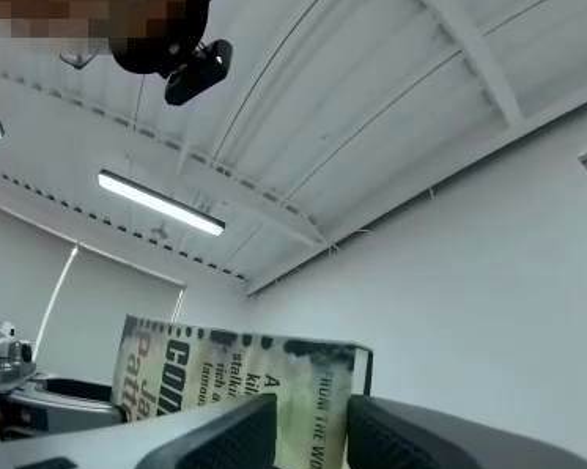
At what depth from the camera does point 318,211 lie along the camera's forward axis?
220.0 cm

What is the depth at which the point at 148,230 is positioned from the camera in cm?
291.7

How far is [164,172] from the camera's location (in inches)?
70.41

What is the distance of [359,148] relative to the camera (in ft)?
5.264

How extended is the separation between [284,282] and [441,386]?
224.7 centimetres

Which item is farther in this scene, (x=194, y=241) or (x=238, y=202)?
(x=194, y=241)

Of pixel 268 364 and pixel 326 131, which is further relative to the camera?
pixel 326 131

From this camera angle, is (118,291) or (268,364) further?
(118,291)

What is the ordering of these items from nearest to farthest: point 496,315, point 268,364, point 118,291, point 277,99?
point 268,364 → point 496,315 → point 277,99 → point 118,291

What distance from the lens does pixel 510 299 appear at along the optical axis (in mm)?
850

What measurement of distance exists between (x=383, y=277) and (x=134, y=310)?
320.0 cm

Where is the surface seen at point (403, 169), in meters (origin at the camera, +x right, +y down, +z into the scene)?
(0.797, -0.504, 1.647)

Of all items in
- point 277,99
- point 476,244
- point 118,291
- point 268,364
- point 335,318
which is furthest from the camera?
point 118,291

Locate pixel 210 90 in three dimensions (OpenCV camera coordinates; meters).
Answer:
(-0.539, -0.944, 1.438)

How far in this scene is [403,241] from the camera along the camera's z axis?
1640mm

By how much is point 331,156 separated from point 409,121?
1.914 ft

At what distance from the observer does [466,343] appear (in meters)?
0.938

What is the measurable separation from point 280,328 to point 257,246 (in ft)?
3.338

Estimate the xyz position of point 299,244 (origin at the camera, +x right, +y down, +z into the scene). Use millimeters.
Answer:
(70, 113, 2697)

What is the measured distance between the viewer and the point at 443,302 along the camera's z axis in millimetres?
1167

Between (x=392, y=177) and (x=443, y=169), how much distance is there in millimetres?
402

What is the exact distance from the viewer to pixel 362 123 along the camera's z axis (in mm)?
1460

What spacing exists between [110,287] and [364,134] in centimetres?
350.3
